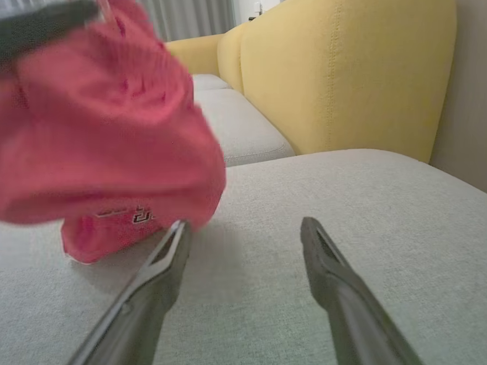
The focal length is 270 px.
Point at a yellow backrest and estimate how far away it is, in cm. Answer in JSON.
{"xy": [345, 51], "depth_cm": 53.2}
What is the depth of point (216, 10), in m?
3.142
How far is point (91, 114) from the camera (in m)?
0.143
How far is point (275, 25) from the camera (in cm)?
81.6
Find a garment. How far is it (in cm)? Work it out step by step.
Position in the image: (88, 142)
Edge pixels: (16, 223), (186, 71)
Size in pixels = sqrt((186 - 16)**2 + (223 - 71)**2) = 228 px
Physical size ~ 13.3 cm
Depth = focal length * physical size / size in pixels = 270 * 13.3 / 228 = 15.8 cm
